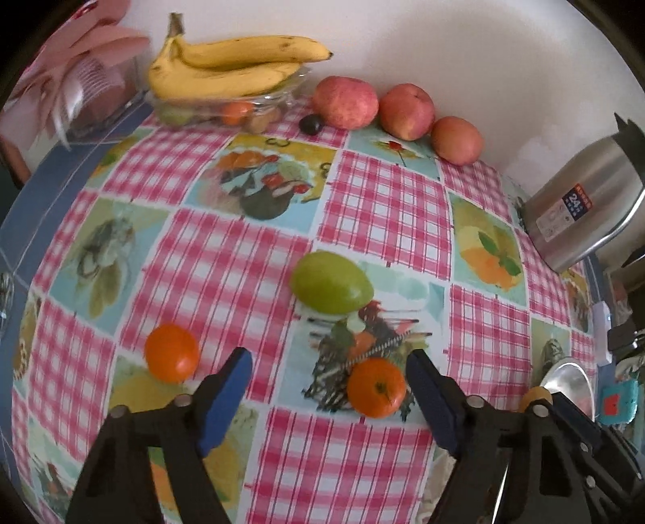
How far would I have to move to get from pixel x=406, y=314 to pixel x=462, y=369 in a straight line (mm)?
69 millimeters.
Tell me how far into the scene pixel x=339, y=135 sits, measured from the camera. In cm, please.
25.1 centimeters.
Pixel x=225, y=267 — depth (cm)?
16.8 centimeters.
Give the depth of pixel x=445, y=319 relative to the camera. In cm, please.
18.5 centimeters.
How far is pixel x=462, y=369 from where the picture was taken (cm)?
17.1 centimeters.
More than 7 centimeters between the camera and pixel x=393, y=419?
Yes.
